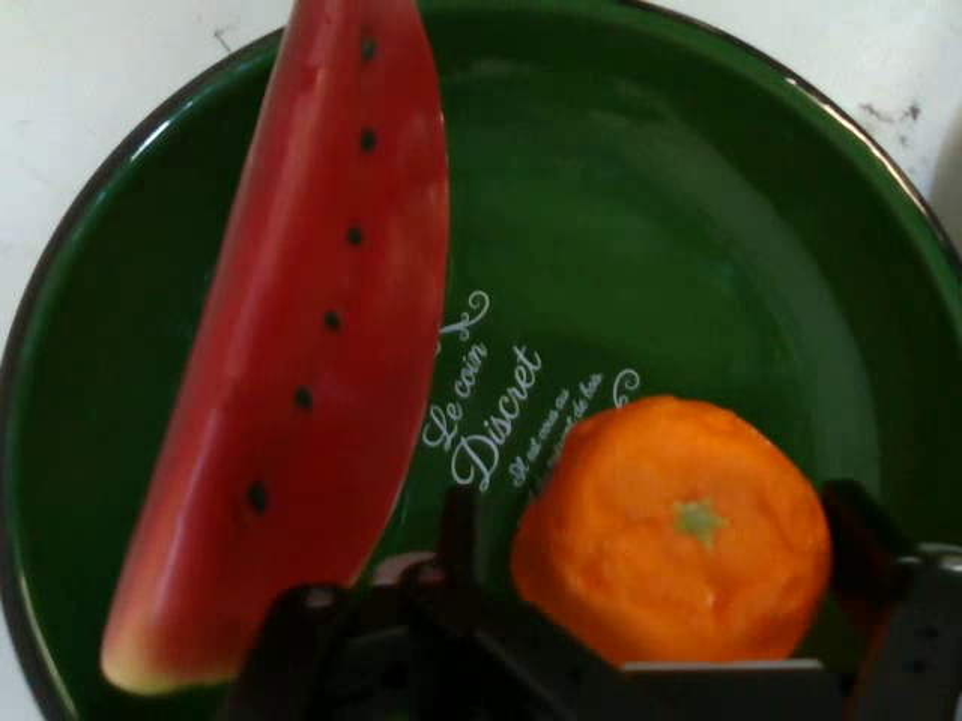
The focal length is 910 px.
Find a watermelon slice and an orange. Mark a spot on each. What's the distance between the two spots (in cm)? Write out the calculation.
Watermelon slice: pixel (298, 412), depth: about 17.2 cm
Orange: pixel (672, 541), depth: about 17.4 cm
Gap in the image plane: about 7.5 cm
Depth gap = 17.4 - 17.2 = 0.2 cm
Total distance = sqrt(gap in the image plane^2 + depth gap^2) = sqrt(7.5^2 + 0.2^2) = 7.5 cm
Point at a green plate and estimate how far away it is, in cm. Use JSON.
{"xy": [680, 226], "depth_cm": 24.1}
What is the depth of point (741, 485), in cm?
17.8
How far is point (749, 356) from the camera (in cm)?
23.2
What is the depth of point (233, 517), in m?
0.16
